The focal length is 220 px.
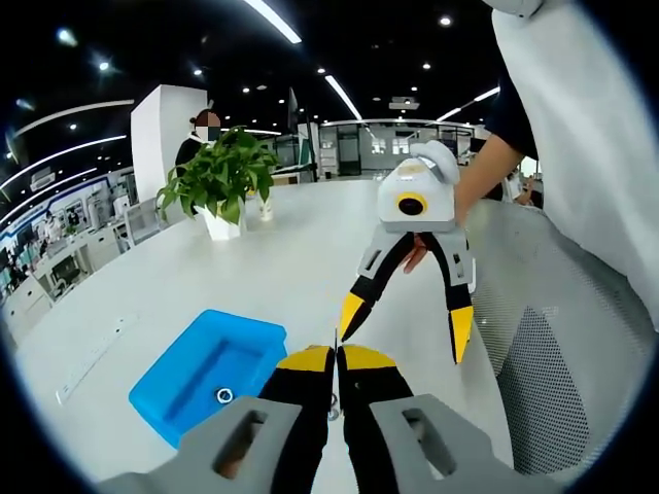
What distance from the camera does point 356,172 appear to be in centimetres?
554.8

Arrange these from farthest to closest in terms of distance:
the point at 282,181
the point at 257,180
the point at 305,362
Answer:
the point at 282,181
the point at 257,180
the point at 305,362

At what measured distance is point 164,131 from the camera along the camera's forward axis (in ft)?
6.64

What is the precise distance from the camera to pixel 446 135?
16.035ft

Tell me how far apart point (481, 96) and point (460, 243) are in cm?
582.0

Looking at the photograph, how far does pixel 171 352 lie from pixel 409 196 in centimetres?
29.2

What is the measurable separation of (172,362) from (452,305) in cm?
29.4

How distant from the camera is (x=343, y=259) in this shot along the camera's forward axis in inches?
17.90

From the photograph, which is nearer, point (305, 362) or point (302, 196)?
point (305, 362)

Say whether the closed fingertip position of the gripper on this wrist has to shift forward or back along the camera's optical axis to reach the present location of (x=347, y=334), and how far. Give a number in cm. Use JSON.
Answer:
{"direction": "forward", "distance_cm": 8.7}

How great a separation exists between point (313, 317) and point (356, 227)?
1.261 ft

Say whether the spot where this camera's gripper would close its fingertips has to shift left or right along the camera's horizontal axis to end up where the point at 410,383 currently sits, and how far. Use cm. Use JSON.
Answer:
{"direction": "right", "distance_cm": 7.6}

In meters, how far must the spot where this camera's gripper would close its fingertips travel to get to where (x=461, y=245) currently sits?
0.15

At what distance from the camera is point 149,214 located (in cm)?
180.4

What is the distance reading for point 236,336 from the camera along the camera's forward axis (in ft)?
0.78

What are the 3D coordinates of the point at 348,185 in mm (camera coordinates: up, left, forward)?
(414, -98, 1411)

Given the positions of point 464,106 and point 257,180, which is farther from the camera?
point 464,106

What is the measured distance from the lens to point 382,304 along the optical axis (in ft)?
1.03

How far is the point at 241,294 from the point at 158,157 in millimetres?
3187

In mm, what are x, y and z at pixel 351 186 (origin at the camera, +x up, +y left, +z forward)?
(395, -115, 1370)

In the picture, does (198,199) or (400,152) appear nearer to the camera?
(198,199)

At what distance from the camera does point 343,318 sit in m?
0.21

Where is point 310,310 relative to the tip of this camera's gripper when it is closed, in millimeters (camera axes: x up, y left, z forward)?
(-35, 38, 199)

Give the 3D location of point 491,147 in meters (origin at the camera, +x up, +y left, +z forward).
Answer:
(0.141, -0.222, 0.222)

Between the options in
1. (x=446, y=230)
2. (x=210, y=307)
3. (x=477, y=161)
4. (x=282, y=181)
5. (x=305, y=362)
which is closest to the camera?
(x=305, y=362)

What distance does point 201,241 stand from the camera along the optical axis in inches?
25.61

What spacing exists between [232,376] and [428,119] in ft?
21.43
